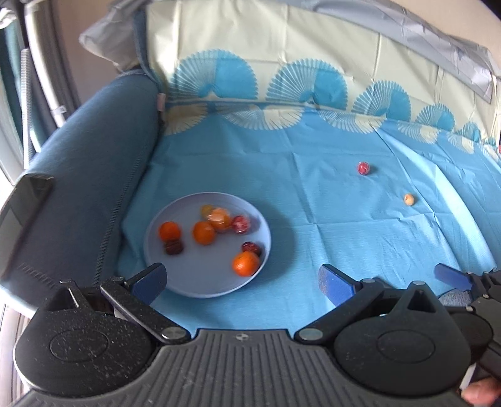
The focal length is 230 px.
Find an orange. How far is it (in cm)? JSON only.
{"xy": [246, 262], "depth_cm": 32.0}
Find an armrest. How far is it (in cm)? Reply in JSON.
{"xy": [96, 158], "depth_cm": 33.2}
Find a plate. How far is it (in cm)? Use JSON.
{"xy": [202, 271], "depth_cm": 33.8}
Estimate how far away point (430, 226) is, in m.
0.393
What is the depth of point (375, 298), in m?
0.077
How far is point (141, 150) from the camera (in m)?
0.486
